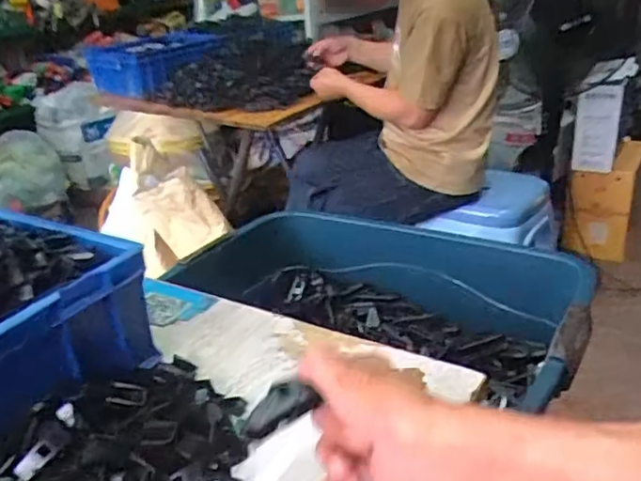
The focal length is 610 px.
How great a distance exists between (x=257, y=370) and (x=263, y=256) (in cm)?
45.5

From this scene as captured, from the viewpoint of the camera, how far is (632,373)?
1.689 meters

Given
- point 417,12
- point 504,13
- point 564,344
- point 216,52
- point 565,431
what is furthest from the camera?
point 216,52

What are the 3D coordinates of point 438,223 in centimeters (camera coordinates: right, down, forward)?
(30.7, -4.5, 159.2)

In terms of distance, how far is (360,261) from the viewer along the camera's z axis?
3.352 ft

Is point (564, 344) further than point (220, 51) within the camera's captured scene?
No

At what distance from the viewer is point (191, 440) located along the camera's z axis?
0.477 metres

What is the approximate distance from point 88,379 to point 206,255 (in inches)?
18.60

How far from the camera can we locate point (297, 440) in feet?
1.515

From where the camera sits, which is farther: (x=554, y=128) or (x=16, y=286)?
(x=554, y=128)

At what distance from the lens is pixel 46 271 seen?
0.536 metres

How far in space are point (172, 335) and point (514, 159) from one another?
165.2 centimetres

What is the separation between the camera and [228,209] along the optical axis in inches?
84.88

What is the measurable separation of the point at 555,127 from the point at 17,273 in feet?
5.649

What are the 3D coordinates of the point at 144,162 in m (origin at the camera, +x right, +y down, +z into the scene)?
(-0.529, -0.236, 1.838)

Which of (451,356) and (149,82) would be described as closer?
(451,356)

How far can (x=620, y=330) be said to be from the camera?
1.759 m

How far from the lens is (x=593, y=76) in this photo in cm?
182.8

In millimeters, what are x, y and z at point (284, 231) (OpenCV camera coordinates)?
(-61, -15, 1039)

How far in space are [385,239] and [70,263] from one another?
56.0 cm

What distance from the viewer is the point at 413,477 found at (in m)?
0.377

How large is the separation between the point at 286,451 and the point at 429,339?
51.2 cm

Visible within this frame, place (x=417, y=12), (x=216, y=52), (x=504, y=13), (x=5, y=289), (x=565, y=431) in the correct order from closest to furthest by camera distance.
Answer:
(x=565, y=431) < (x=5, y=289) < (x=417, y=12) < (x=504, y=13) < (x=216, y=52)
